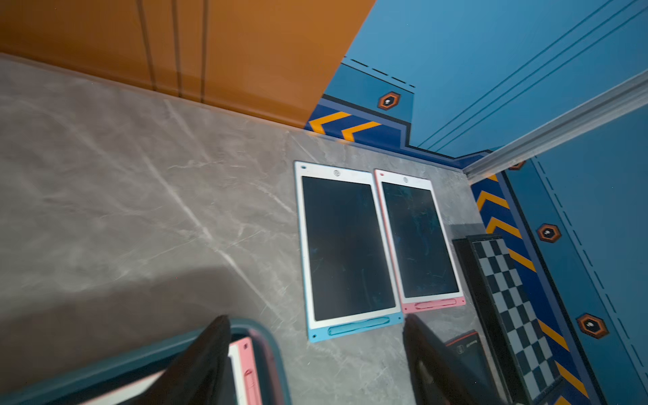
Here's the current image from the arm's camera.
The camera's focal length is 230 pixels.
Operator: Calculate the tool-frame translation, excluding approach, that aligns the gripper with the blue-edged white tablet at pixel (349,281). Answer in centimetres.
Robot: Right by 5.7 cm, down by 20.9 cm
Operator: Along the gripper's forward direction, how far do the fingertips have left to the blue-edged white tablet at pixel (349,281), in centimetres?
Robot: 22.7 cm
